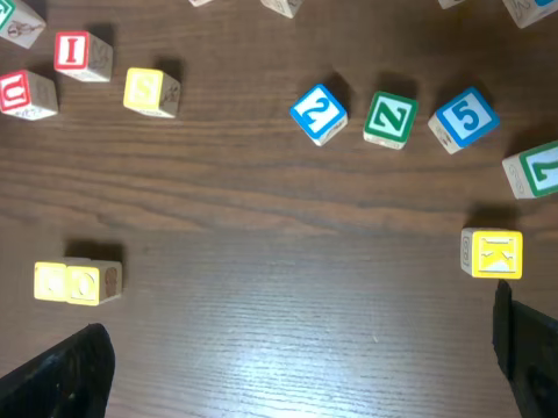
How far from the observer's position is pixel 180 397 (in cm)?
31.9

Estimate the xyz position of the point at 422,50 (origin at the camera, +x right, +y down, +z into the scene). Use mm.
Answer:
(106, -117, 274)

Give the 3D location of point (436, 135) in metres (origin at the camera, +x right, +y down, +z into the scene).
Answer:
(0.115, -0.054, 0.270)

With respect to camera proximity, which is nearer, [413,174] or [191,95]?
[413,174]

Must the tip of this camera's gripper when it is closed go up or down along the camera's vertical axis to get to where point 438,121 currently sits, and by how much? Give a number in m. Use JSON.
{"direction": "up", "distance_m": 0.092}

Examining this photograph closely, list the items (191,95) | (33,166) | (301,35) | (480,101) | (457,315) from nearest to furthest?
(480,101), (457,315), (301,35), (191,95), (33,166)

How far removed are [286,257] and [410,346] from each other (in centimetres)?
11.5

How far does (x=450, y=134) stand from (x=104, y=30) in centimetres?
29.8

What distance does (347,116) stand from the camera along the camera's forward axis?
28.6 cm

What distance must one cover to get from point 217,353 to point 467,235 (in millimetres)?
213

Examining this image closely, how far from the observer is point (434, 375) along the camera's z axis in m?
0.27

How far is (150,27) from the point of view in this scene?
0.32 m

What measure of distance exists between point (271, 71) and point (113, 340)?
26.5cm

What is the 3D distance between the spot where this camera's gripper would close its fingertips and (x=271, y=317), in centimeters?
21.2

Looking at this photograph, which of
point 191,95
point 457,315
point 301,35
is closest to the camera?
point 457,315

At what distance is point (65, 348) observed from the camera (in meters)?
0.08

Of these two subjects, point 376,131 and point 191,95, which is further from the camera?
point 191,95

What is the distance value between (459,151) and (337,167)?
0.09 m

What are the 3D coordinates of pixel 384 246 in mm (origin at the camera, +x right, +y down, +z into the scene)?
(79, 28, 281)

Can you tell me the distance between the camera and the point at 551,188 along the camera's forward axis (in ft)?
0.75

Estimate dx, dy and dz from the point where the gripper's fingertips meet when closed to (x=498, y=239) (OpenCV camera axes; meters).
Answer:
(0.138, -0.015, 0.141)

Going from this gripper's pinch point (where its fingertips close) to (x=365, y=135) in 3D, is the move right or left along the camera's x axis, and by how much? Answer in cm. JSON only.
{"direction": "right", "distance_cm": 5.8}

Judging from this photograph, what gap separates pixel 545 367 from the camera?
0.07m

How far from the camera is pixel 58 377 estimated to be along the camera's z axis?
0.251 feet

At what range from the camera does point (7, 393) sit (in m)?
0.07

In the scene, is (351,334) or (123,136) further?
(123,136)

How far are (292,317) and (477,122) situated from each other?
193mm
